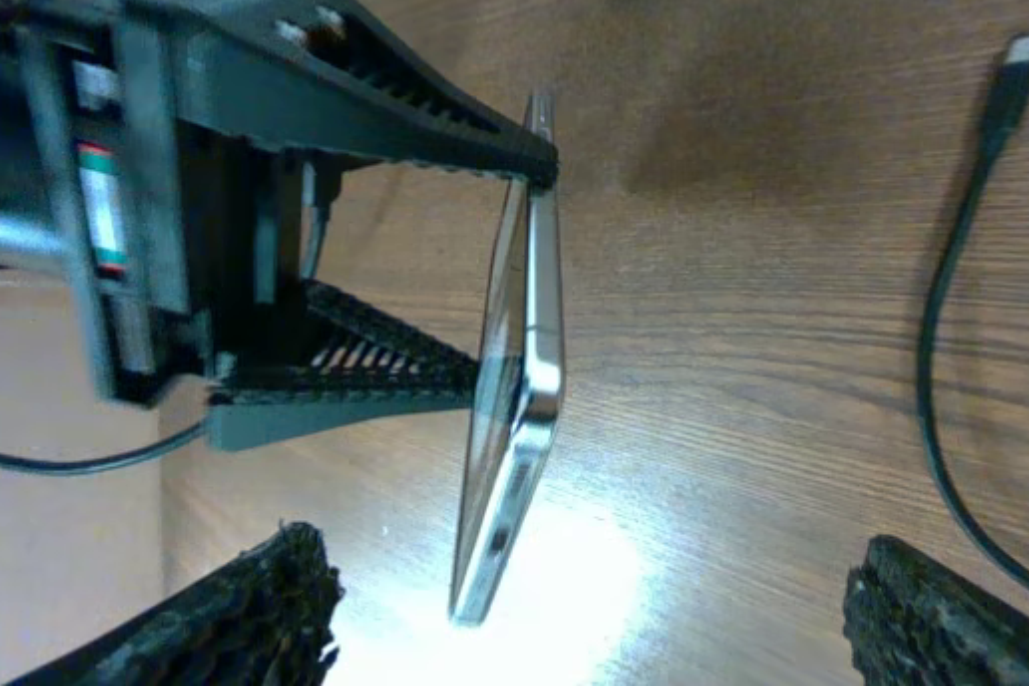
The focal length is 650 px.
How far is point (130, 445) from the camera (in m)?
0.706
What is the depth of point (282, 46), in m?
0.131
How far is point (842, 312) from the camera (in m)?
0.214
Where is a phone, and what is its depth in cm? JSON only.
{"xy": [509, 485], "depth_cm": 10.7}
